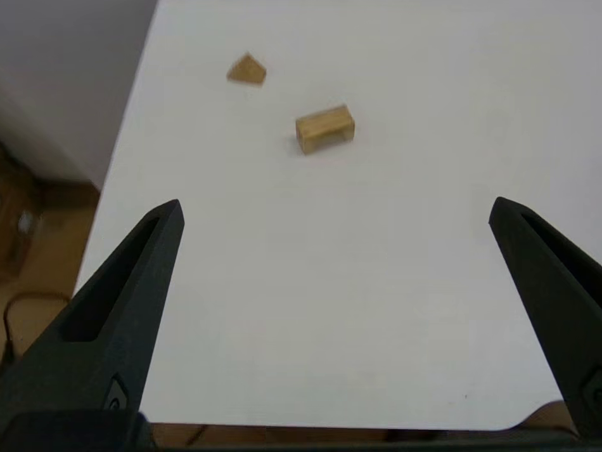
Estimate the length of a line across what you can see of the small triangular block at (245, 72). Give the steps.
Real size ≈ 4.4 cm
Edges: (234, 62), (258, 85)
Apparent size = √((258 - 234)² + (85 - 62)²) = 33 px
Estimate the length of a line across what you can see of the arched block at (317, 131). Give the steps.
Real size ≈ 6.5 cm
Edges: (296, 138), (354, 120)
Apparent size = √((354 - 296)² + (138 - 120)²) = 61 px
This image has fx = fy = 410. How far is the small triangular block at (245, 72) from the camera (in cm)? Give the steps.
Distance = focal length × real size / apparent size = 410 × 4.4 / 33 = 54.7 cm
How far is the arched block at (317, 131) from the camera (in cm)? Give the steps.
Distance = focal length × real size / apparent size = 410 × 6.5 / 61 = 43.7 cm
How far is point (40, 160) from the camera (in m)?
1.141
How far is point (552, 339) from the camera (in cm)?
9.3
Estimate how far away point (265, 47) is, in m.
0.538
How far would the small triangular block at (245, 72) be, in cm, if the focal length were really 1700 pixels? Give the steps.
Distance = focal length × real size / apparent size = 1700 × 4.4 / 33 = 226.7 cm
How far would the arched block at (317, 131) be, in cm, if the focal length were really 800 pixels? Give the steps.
Distance = focal length × real size / apparent size = 800 × 6.5 / 61 = 85.2 cm
